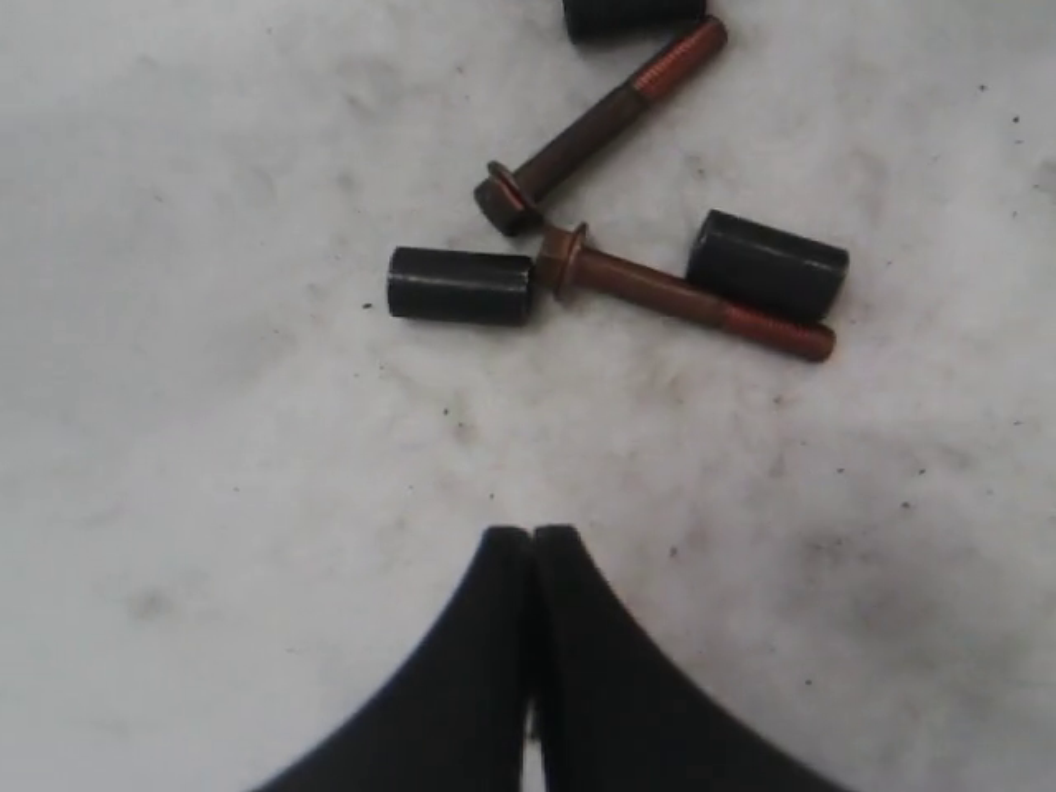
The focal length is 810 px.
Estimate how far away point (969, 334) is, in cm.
20.0
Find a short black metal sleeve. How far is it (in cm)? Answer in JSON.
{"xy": [434, 284], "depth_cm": 19.3}
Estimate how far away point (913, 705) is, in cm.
19.6
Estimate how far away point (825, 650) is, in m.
0.197
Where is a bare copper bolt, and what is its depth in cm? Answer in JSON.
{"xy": [512, 197], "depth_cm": 19.4}
